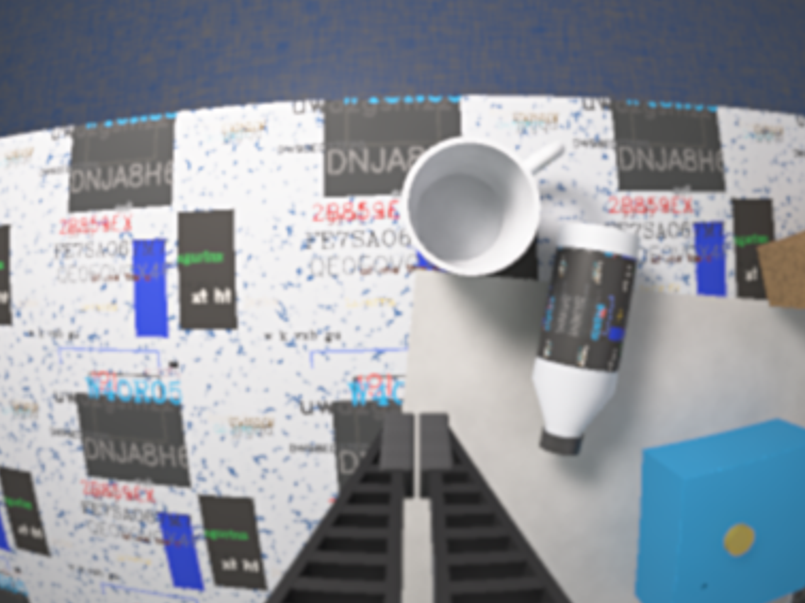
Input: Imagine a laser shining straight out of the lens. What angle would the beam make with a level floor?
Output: 87 deg.
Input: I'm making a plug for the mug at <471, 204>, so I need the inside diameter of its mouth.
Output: 2.9 inches.
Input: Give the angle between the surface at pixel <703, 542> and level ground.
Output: 0 deg.
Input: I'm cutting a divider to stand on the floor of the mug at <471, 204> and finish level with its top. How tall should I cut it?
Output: 2.6 inches.
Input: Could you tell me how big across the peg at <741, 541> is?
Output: 0.9 inches.
